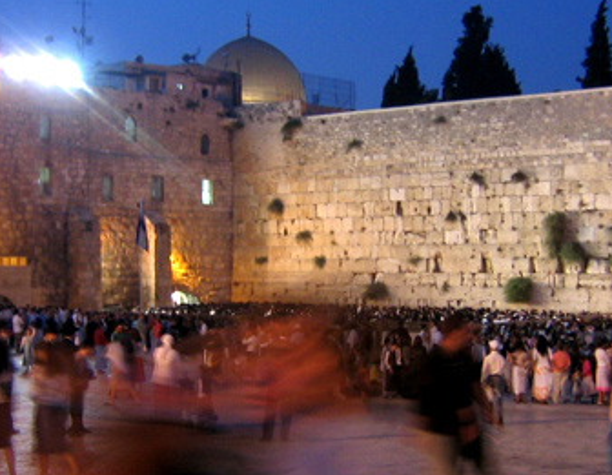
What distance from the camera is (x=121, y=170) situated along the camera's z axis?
30.3 m

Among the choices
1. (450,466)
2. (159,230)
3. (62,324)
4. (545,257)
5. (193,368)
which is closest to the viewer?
(450,466)

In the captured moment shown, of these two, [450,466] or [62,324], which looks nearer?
[450,466]

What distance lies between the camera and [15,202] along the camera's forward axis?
94.1ft

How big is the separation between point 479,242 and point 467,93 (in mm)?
8831

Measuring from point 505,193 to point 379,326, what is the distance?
24.8 ft

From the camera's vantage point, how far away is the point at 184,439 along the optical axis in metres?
4.93

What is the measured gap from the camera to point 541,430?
33.4 feet

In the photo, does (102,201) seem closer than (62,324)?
No

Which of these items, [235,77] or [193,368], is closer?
[193,368]

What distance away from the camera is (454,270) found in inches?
998

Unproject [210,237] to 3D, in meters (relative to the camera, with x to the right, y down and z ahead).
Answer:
(-2.65, 0.01, 30.73)

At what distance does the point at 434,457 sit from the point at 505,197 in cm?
1975

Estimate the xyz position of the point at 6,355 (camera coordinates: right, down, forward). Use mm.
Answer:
(-2058, 817, 7625)

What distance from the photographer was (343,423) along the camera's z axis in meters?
5.80

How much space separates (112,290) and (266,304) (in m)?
4.42

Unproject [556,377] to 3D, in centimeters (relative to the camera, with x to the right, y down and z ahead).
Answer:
(299, 167, 1290)

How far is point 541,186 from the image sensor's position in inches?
954

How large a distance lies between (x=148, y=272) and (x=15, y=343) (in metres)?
10.4

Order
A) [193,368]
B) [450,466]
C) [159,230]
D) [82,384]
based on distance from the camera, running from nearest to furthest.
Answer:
[450,466] → [193,368] → [82,384] → [159,230]

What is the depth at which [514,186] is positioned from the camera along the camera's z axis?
2461 centimetres

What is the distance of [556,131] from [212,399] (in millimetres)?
19117

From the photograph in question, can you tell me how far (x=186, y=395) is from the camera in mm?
6191
